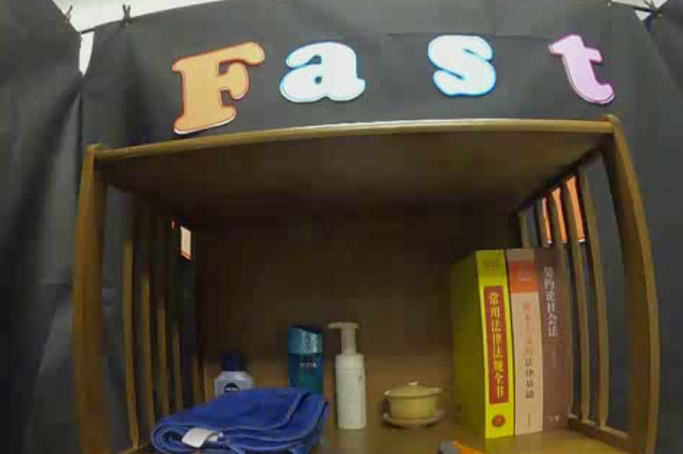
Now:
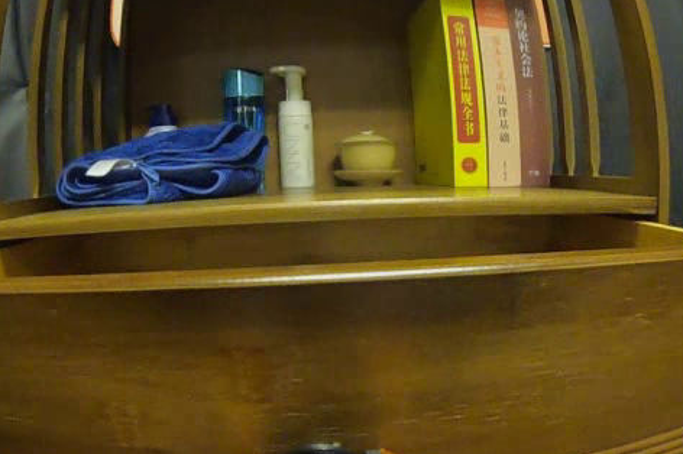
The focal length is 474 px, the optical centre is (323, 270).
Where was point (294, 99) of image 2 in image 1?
[348, 353]
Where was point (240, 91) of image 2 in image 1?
[303, 349]
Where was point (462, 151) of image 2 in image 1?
[493, 409]
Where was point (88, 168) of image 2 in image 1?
[183, 435]
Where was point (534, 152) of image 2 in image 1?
[554, 401]
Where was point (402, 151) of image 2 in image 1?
[442, 394]
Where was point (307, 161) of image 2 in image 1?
[360, 407]
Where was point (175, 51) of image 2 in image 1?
[239, 282]
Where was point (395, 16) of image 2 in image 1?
[436, 264]
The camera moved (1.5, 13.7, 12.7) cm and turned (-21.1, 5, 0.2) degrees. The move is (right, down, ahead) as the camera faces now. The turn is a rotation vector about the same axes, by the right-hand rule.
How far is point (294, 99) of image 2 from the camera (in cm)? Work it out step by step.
Same point in image 1: (348, 353)
Lens distortion: too large to triangulate
Depth by eye: about 62.6 cm
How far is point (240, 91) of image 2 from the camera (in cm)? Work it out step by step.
Same point in image 1: (303, 349)
Lens distortion: too large to triangulate
Depth by eye: about 59.4 cm
